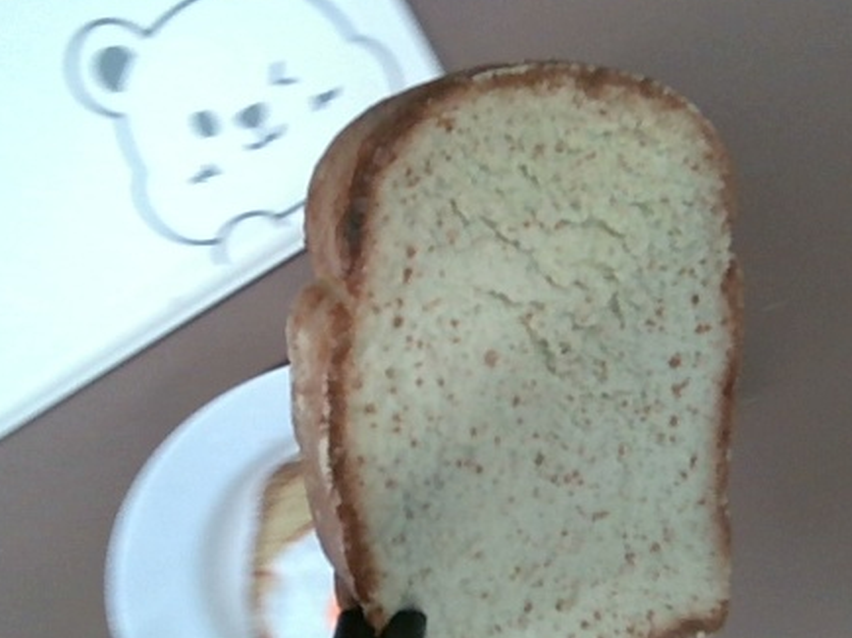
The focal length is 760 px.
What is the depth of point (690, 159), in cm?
15.5
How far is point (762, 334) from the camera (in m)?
0.35
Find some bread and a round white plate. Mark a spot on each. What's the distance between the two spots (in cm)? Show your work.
Bread: pixel (515, 324), depth ≈ 14.4 cm
Round white plate: pixel (179, 554), depth ≈ 32.7 cm
Gap in the image plane ≈ 15.1 cm
Depth gap = 32.7 - 14.4 = 18.3 cm
Distance = √(gap in the image plane² + depth gap²) = √(15.1² + 18.3²) = 23.7 cm
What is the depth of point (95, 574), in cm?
35.3
